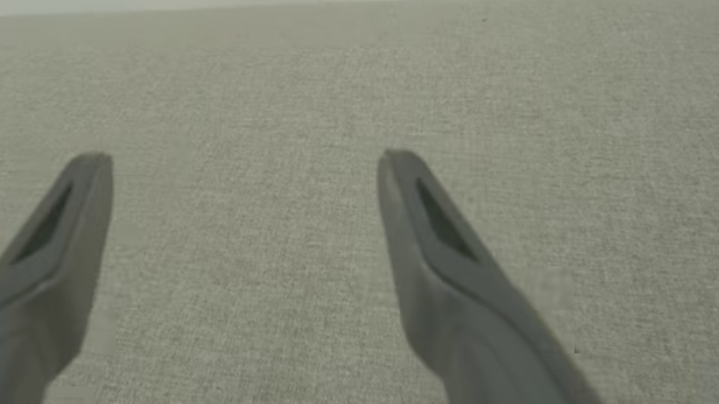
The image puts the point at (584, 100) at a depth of 30 cm.
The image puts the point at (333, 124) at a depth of 29 cm.
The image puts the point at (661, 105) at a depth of 29 cm.
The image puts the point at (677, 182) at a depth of 25 cm.
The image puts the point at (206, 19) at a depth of 41 cm.
